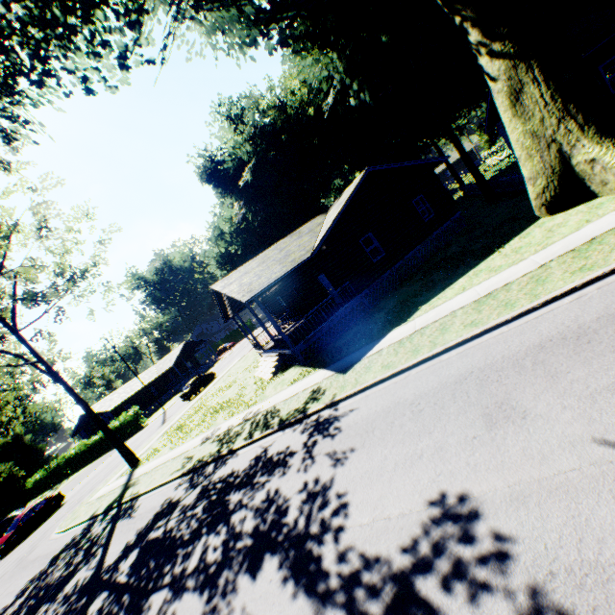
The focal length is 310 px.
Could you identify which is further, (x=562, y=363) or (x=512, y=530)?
(x=562, y=363)

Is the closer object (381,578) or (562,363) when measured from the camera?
(381,578)

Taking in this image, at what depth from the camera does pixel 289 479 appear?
7605mm

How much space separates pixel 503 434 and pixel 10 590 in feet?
74.4

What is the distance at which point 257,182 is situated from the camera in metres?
29.2

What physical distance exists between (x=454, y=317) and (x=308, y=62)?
1894 cm

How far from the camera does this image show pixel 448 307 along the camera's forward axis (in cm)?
1041

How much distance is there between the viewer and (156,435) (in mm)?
26578

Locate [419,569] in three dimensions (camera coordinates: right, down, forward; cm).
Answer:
(143, 334, 392)

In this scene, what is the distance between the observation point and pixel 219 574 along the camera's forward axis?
623cm

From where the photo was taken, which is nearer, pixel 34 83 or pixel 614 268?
pixel 614 268

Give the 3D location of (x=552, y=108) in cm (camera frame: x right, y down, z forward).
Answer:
(829, -676, 1042)

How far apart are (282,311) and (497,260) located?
21.4 m

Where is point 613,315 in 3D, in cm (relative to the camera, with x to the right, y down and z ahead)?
(555, 15, 558)

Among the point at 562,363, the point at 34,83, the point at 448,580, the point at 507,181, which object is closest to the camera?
the point at 448,580

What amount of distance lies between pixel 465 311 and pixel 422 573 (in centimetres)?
714

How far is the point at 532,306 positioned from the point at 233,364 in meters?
33.3

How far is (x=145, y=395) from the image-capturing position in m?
52.4

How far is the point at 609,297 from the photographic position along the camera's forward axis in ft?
19.9

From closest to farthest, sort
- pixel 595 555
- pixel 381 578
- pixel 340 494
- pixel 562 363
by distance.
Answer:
1. pixel 595 555
2. pixel 381 578
3. pixel 562 363
4. pixel 340 494

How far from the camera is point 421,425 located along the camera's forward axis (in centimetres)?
629

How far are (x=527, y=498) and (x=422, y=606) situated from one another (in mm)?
1805

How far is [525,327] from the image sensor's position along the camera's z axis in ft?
22.8
